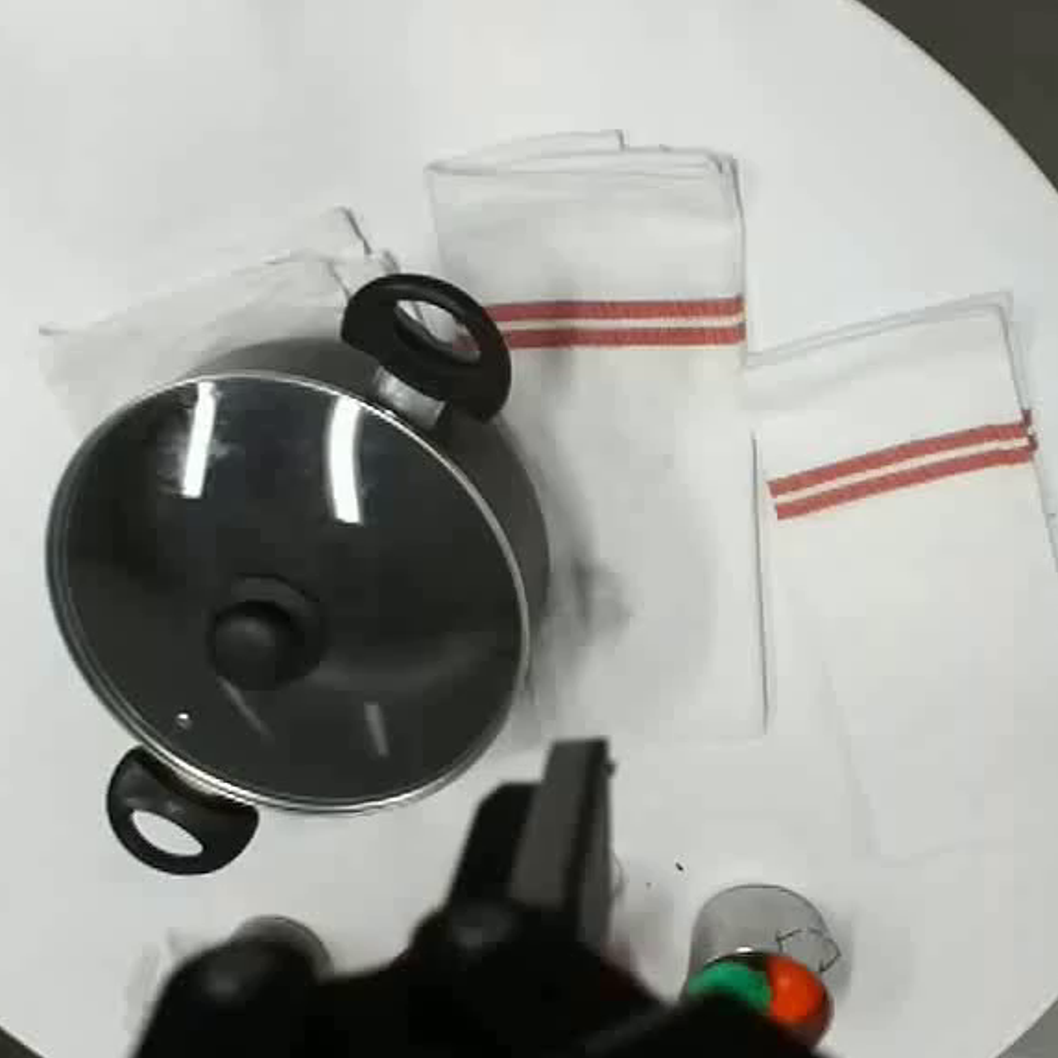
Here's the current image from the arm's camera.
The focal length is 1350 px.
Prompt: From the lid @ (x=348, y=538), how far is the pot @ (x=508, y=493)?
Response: ~8.3 centimeters.

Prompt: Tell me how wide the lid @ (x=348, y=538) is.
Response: ~24.1 centimeters.

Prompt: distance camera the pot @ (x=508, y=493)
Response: ~68.6 centimeters.

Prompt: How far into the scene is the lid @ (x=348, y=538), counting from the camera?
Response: ~65.3 centimeters.

